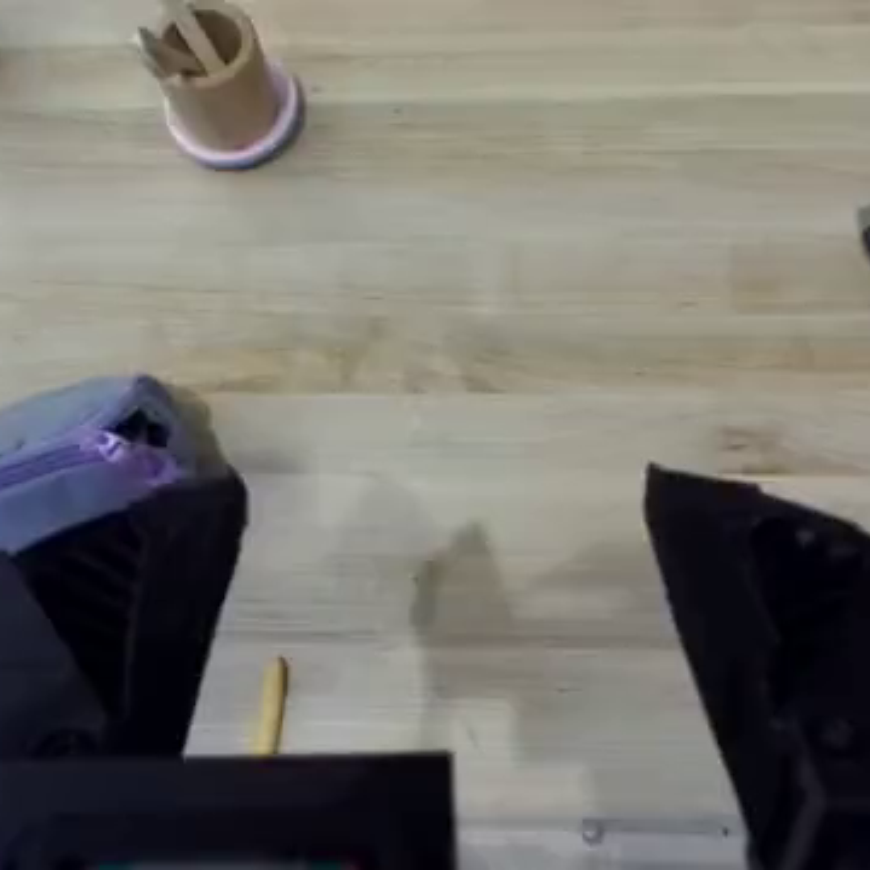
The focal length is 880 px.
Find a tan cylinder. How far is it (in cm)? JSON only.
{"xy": [225, 105], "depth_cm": 48.5}
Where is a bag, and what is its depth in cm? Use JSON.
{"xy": [49, 462], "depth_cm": 40.3}
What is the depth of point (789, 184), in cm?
50.9
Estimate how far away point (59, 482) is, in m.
0.407
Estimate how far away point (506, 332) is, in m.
0.500
